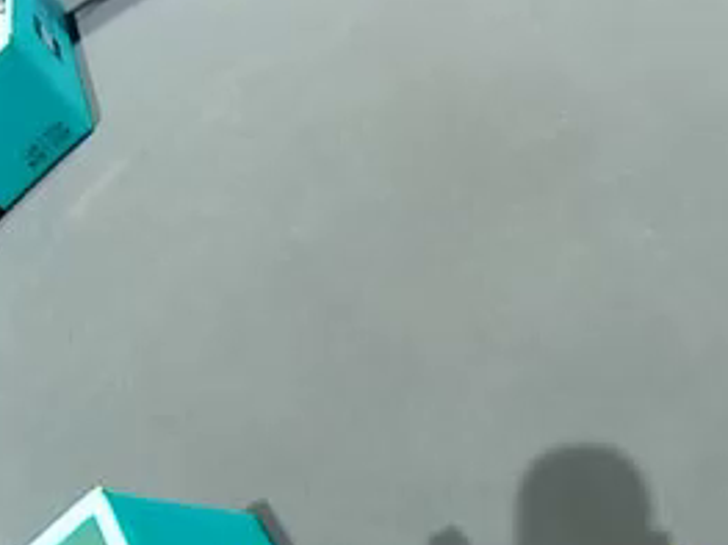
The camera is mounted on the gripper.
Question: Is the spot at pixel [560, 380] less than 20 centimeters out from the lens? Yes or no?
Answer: No

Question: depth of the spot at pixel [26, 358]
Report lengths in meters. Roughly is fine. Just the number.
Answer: 0.43

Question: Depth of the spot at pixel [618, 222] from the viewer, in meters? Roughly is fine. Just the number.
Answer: 0.34

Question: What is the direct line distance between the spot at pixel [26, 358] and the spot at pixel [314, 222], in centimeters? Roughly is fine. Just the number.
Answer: 27

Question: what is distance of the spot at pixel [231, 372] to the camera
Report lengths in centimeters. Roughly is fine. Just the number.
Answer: 37

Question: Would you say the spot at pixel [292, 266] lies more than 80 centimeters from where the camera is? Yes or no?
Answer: No

